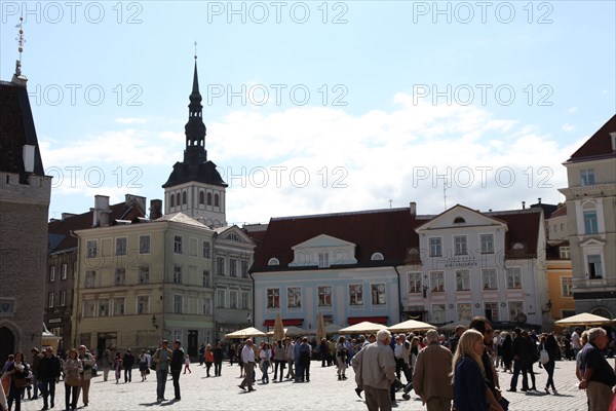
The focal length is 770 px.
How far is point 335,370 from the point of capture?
35719 millimetres

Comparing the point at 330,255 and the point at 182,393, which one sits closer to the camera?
the point at 182,393

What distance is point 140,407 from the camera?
1934 centimetres

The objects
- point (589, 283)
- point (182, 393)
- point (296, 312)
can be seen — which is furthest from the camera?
point (296, 312)

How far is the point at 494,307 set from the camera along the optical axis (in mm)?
52531

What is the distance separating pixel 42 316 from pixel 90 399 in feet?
54.2

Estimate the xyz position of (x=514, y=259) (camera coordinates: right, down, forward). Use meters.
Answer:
(14.09, 3.67, 52.56)

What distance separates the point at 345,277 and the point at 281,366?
27.0 metres

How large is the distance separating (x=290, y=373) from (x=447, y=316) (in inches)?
982

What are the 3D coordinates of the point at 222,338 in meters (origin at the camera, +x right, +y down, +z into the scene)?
(-6.97, 10.80, 62.72)

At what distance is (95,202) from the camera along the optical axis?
6481 cm

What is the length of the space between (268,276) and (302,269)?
9.22 feet

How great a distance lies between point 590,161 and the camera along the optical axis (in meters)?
49.8

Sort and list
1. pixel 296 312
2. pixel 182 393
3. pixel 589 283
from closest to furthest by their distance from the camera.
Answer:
1. pixel 182 393
2. pixel 589 283
3. pixel 296 312

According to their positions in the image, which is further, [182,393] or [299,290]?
[299,290]

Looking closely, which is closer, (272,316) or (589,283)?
(589,283)

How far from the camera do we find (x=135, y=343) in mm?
56656

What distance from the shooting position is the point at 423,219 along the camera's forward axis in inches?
2329

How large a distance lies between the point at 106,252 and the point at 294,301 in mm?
15355

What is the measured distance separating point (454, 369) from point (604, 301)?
43816 millimetres

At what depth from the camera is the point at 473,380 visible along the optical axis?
785 cm

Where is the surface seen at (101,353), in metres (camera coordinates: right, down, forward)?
(-15.50, 11.12, 57.84)

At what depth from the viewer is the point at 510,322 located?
49625mm
